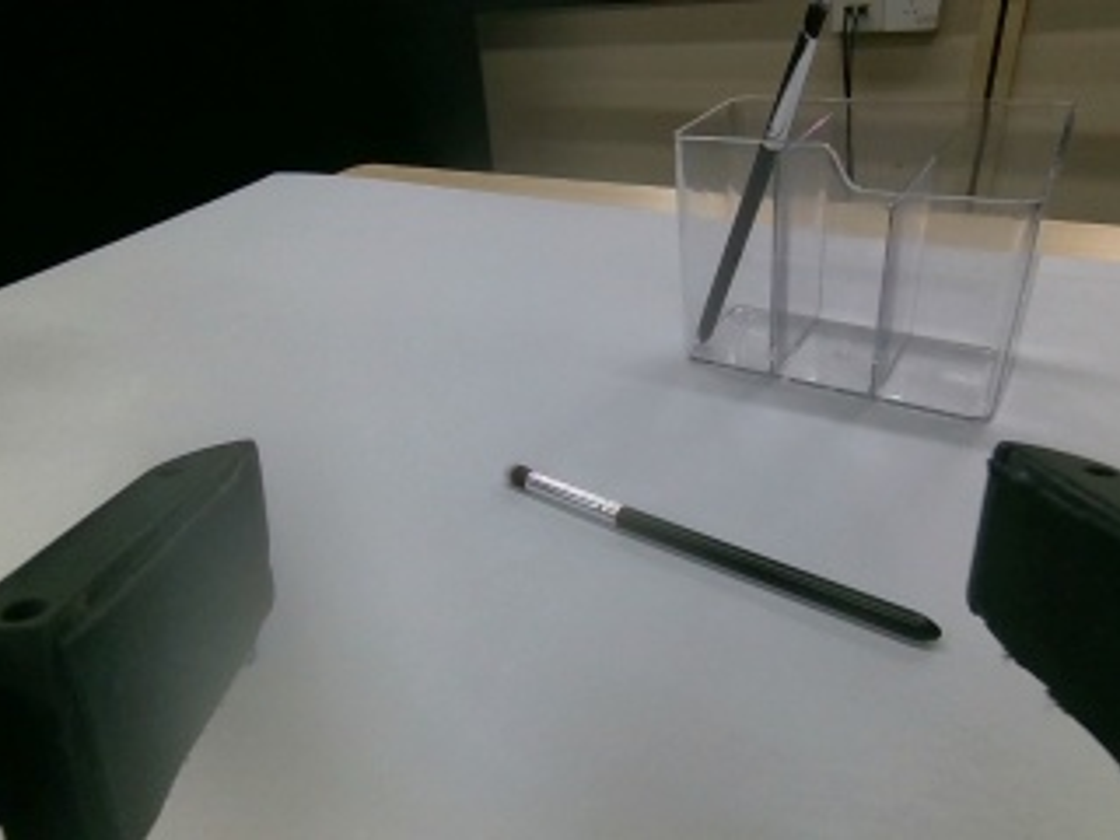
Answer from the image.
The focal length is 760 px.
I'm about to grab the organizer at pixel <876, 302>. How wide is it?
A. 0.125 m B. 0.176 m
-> A
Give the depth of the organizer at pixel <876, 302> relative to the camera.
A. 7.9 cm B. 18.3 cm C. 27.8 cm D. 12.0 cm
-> C
